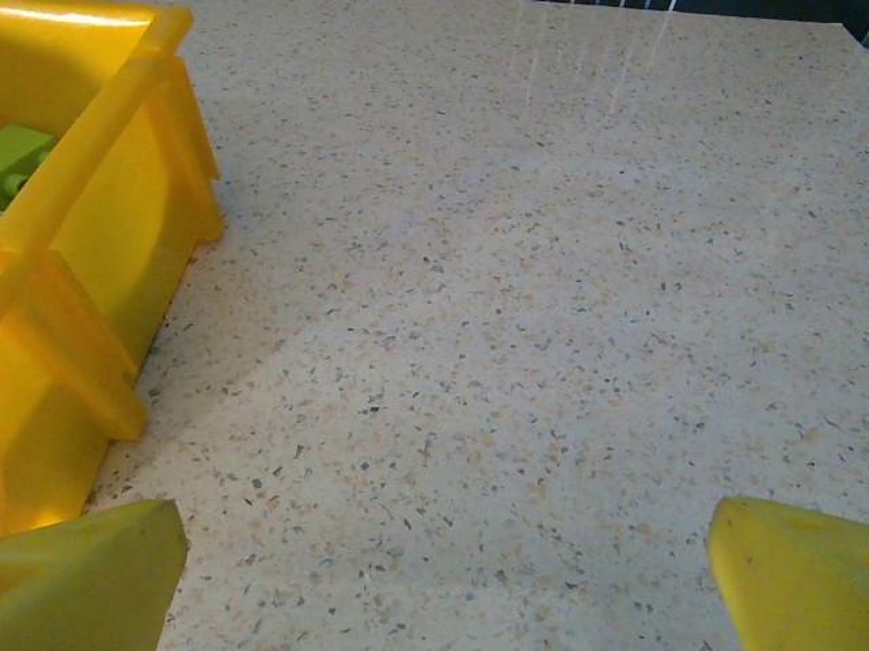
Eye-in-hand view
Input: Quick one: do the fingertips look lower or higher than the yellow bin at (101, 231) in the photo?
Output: In the photo, the fingertips appear lower than the yellow bin at (101, 231).
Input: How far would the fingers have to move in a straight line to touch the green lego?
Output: I'd put it at 8.5 in.
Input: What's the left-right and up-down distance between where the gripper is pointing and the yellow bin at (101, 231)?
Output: You'd go 3.6 in to the left and 1.3 in up.
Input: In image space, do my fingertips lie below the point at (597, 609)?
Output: No.
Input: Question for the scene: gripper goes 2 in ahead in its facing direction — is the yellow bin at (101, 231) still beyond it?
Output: Yes.
